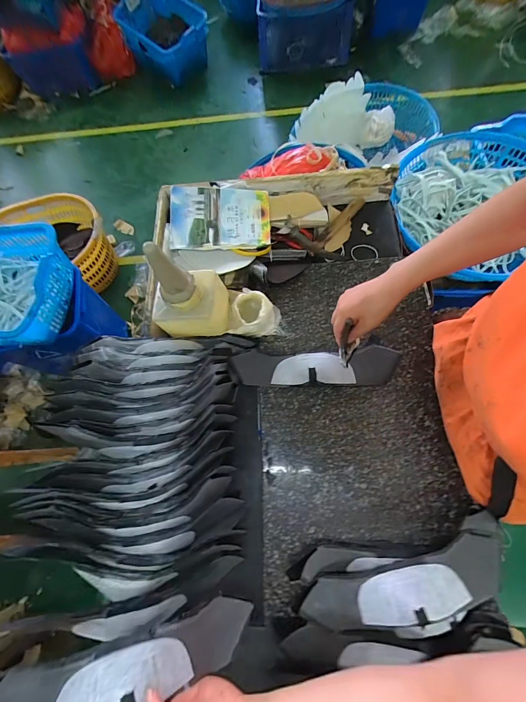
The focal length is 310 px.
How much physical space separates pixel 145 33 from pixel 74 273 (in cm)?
163.9

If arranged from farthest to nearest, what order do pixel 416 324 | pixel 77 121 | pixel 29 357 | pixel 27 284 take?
pixel 77 121 → pixel 29 357 → pixel 27 284 → pixel 416 324

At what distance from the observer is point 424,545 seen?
49.6 cm

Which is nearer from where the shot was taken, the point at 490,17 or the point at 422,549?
the point at 422,549

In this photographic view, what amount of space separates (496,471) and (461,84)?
6.315ft

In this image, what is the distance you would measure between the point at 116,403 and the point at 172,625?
29.9 cm

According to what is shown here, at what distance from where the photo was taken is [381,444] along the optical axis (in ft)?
1.81

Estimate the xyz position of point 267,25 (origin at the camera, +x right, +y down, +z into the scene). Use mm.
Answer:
(19, -1454, 1406)

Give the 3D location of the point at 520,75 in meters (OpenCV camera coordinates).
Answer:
(1.209, -1.291, 1.475)

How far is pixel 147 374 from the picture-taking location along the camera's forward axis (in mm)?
522

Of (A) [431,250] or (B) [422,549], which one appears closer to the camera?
(A) [431,250]

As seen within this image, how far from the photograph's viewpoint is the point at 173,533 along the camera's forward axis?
0.46 metres

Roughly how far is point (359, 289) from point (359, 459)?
0.955ft

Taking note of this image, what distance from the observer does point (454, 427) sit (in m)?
0.45

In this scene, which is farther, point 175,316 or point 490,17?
point 490,17

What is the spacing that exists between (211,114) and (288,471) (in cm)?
196.1

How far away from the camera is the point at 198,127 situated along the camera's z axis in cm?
171.4

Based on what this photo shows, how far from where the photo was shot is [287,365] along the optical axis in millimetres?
599

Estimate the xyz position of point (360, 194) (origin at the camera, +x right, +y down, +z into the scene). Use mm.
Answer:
(220, -353, 710)

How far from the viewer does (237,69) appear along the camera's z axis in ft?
5.45

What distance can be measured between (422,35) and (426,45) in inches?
2.02

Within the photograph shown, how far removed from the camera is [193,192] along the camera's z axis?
0.67 metres

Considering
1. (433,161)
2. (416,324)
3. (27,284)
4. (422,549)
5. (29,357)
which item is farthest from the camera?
(29,357)
